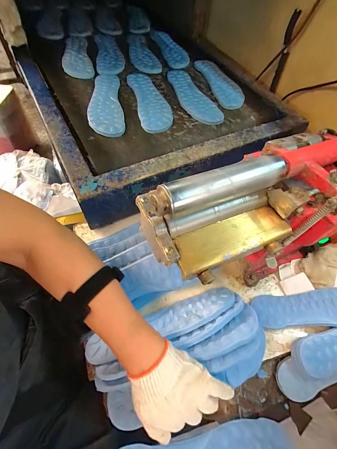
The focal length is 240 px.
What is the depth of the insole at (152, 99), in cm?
59.7
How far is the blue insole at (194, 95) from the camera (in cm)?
63.2
